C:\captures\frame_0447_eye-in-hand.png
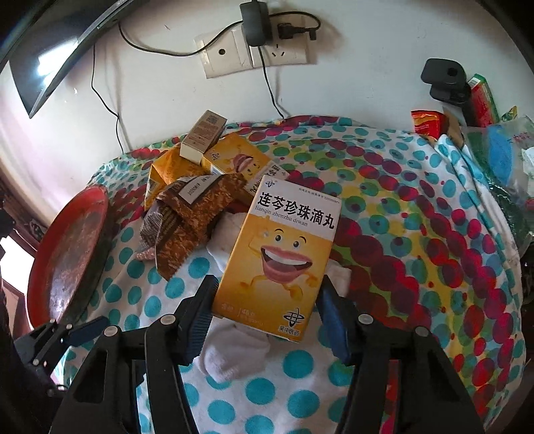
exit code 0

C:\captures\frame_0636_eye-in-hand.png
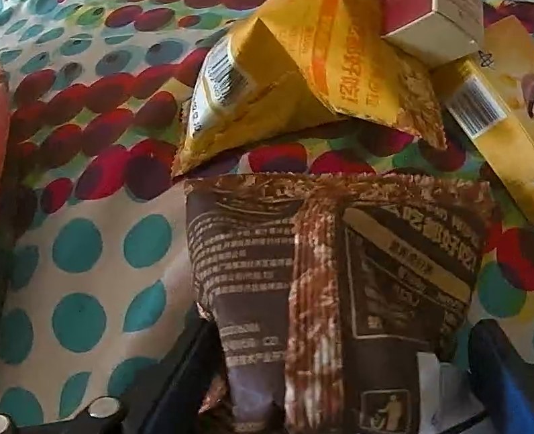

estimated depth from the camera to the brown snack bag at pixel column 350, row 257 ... 3.8 inches
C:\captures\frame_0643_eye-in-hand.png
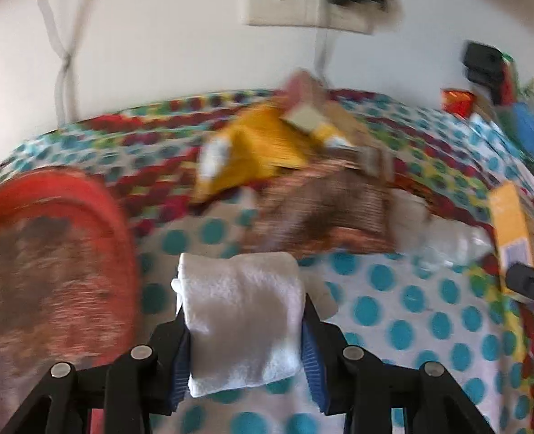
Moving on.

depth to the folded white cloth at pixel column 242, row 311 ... 3.9 inches
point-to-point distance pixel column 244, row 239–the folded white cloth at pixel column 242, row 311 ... 4.6 inches
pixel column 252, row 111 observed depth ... 9.1 inches
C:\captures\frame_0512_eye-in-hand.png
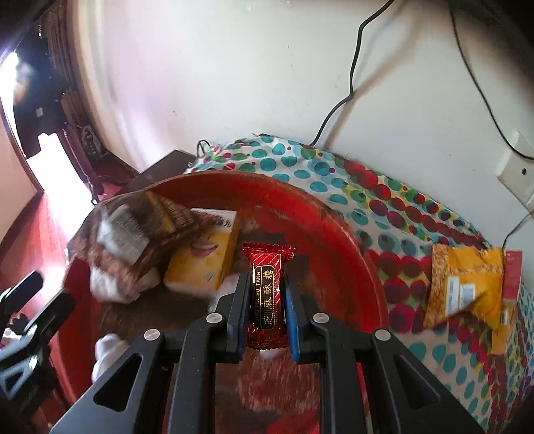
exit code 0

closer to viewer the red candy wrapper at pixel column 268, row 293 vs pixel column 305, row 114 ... the red candy wrapper at pixel column 268, row 293
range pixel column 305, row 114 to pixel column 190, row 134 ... 14.6 inches
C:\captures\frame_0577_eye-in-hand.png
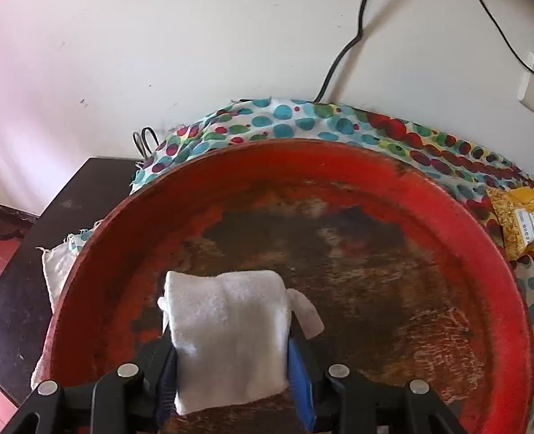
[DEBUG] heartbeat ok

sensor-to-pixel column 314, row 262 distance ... 7.7 inches
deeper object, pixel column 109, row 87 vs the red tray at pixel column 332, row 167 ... pixel column 109, row 87
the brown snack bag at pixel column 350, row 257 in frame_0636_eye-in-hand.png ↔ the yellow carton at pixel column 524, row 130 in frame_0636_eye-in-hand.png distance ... 3.9 inches
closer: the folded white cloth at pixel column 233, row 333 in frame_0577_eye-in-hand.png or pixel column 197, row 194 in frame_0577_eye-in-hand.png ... the folded white cloth at pixel column 233, row 333 in frame_0577_eye-in-hand.png
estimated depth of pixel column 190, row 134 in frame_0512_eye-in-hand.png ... 20.6 inches
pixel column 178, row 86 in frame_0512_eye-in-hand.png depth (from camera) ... 16.3 inches
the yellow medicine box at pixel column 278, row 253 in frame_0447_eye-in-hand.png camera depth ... 4.2 inches
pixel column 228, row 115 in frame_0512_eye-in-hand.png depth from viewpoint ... 15.7 inches
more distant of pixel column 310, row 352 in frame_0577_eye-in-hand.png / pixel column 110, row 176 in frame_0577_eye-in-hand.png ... pixel column 110, row 176 in frame_0577_eye-in-hand.png
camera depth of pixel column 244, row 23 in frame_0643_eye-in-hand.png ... 11.6 inches
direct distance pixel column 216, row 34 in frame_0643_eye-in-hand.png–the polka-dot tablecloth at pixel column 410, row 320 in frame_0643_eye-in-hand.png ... 15.0 inches
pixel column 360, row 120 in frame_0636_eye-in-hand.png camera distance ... 7.6 inches
